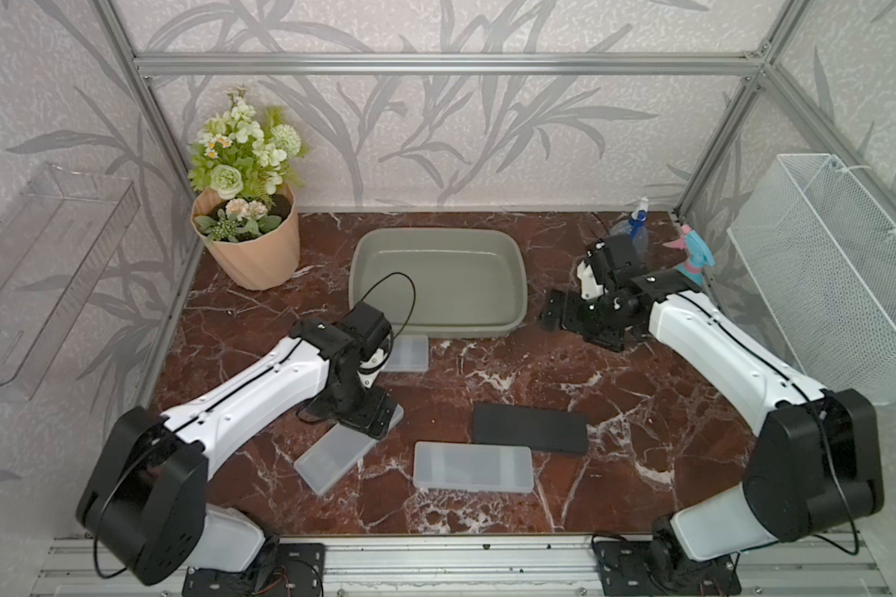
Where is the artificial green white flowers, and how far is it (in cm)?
(241, 160), 91.9 cm
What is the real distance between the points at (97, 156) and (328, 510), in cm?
72.5
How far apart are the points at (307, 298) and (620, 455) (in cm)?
66.7
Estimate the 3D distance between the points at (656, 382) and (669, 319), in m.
0.432
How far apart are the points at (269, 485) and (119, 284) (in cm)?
47.5
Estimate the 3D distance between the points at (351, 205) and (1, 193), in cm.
70.4
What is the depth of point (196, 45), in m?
0.949
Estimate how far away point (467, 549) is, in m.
0.785
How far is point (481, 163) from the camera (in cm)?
118.1
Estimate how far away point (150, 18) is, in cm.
91.0
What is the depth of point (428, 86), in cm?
102.9
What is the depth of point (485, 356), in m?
0.985
